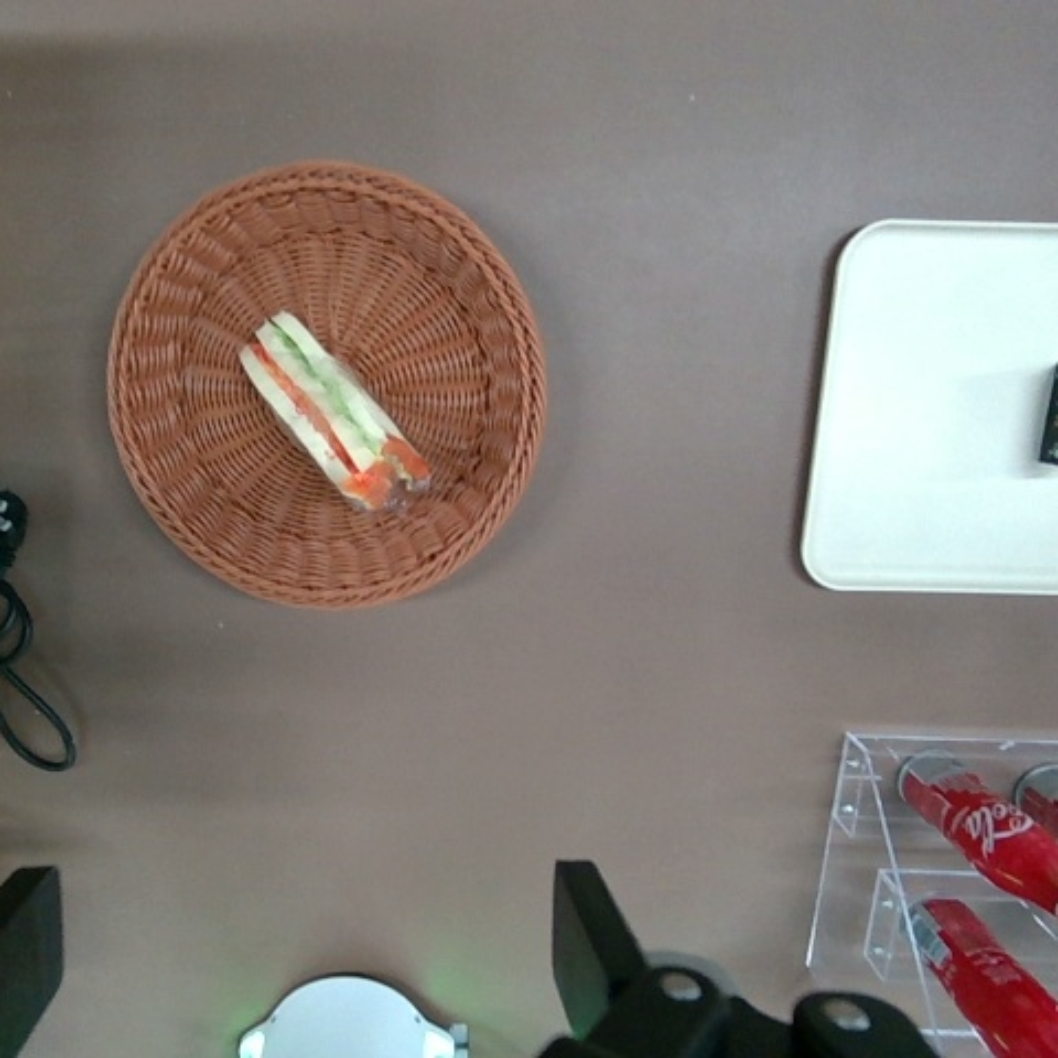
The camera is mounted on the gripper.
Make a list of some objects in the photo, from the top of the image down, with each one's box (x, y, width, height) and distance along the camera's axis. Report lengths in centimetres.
round wicker basket: [108, 163, 436, 445]; 59.6 cm
wrapped sandwich: [240, 313, 190, 198]; 52.5 cm

